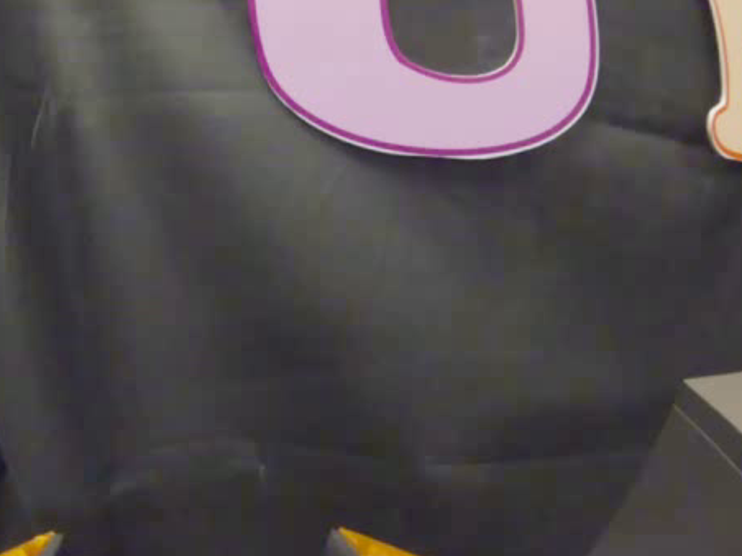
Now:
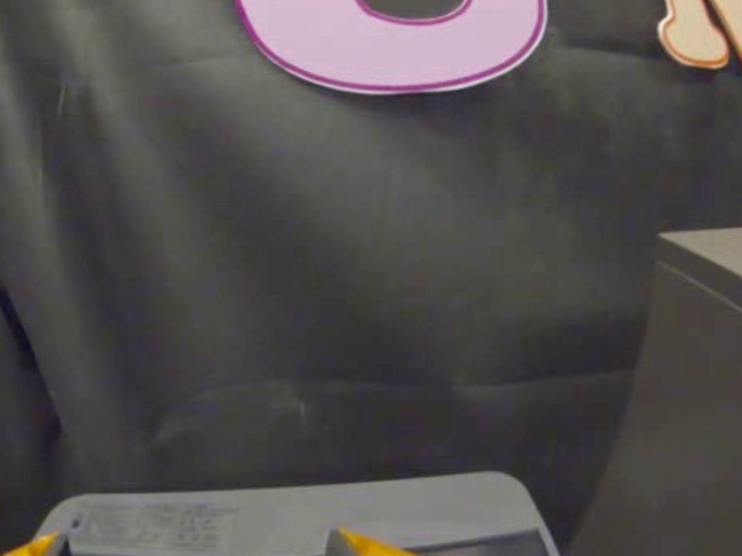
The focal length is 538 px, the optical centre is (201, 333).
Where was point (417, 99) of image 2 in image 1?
[437, 164]
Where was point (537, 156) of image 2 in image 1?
[551, 236]
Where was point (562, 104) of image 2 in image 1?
[590, 187]
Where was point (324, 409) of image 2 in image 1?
[283, 475]
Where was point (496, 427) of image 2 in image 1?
[460, 514]
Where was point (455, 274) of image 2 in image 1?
[442, 352]
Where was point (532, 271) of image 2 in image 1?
[523, 354]
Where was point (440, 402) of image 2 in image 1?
[405, 478]
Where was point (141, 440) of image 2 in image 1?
[87, 490]
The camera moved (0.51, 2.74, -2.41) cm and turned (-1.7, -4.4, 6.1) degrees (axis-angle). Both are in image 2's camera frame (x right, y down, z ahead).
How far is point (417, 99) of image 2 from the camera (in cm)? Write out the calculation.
In image 1: (437, 164)
Lens distortion: too large to triangulate
Estimated depth ~ 23.7 cm
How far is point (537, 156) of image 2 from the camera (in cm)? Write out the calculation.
In image 1: (551, 236)
Lens distortion: too large to triangulate
Estimated depth ~ 23.7 cm
